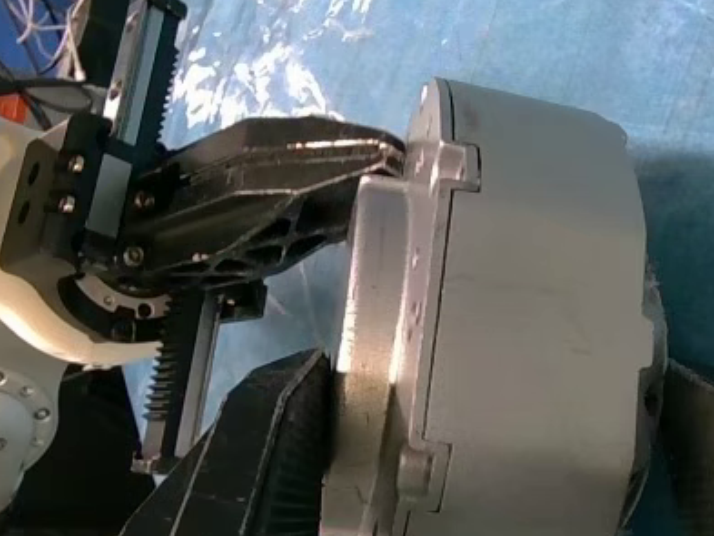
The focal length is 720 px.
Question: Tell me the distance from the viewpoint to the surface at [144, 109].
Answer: Around 17.3 centimetres

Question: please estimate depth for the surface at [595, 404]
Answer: Around 8.1 centimetres

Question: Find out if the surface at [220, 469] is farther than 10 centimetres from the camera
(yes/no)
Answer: No

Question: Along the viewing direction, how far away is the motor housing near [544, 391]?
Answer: Around 8.0 centimetres

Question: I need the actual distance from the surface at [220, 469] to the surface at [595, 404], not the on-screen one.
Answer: Around 4.2 centimetres

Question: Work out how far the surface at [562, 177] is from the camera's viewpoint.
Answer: Around 9.4 centimetres

